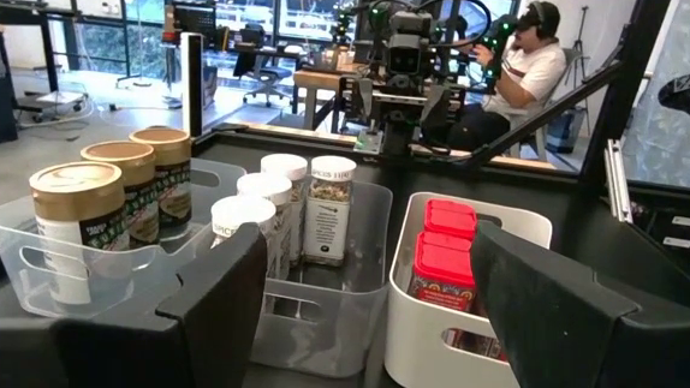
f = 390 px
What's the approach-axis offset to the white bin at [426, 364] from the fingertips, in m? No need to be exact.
0.11m
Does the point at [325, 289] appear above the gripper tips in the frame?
no
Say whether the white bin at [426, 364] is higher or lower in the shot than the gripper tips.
lower
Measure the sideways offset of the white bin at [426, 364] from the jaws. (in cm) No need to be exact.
6cm to the right
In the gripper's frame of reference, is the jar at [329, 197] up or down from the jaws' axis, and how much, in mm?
97mm down
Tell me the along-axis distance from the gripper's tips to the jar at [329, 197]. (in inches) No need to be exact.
10in
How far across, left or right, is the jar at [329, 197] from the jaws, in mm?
13mm to the left
